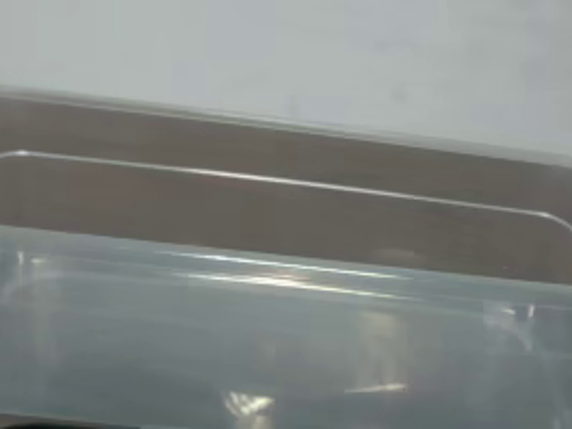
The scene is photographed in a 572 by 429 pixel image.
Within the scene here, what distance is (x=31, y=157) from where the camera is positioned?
371 mm

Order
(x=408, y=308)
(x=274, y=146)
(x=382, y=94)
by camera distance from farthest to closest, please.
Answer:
(x=382, y=94)
(x=274, y=146)
(x=408, y=308)

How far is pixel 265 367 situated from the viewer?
288 millimetres

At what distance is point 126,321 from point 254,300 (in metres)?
0.052

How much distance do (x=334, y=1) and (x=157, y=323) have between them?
36.2 cm

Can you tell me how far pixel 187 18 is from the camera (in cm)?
58.2

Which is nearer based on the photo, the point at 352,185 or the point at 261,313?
the point at 261,313

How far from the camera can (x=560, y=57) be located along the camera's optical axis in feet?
1.820

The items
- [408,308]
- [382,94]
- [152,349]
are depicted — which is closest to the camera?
[408,308]

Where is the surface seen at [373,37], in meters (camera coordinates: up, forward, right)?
(0.141, 0.568, 0.072)

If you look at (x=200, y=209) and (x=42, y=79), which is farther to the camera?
(x=42, y=79)

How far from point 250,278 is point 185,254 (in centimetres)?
2.5

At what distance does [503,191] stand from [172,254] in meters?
0.190

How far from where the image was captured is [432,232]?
1.238 feet

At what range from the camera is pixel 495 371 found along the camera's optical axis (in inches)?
11.17

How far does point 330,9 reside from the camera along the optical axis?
22.16 inches

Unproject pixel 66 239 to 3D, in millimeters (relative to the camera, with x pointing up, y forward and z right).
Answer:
(-9, 257, -77)

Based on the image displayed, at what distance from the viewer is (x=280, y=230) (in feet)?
1.259

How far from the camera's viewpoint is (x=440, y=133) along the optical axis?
598mm

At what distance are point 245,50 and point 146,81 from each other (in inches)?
3.58

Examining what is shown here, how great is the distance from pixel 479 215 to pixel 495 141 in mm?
246

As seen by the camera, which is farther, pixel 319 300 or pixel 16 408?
pixel 16 408

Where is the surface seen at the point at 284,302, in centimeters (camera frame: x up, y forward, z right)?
(-3.3, 26.7, 0.0)
